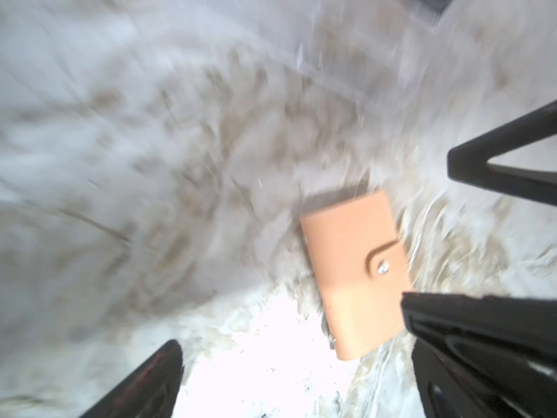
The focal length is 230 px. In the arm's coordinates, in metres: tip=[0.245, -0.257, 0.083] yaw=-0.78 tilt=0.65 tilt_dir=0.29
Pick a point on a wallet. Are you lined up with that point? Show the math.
Wallet: at (355, 248)
Where the gripper would land if it went straight down: (259, 303)
Offset right in the image ≈ 0.064 m
Offset up in the image ≈ 0.035 m
Image right, in the arm's axes = (cos(yaw), sin(yaw)) = (cos(-0.78), sin(-0.78)) = (0.711, -0.703)
Image up, in the arm's axes = (-sin(yaw), cos(yaw)) = (0.703, 0.711)
Move = offset right · image right + offset up · image up = 0.064 · (0.711, -0.703) + 0.035 · (0.703, 0.711) = (0.070, -0.020) m
New position = tip + move = (0.245, -0.257) + (0.070, -0.020) = (0.315, -0.277) m
Length of the move = √(0.070² + (-0.020)²) = 0.073 m
Lined up (within 0.02 m)? 0.073 ≥ 0.02, so no
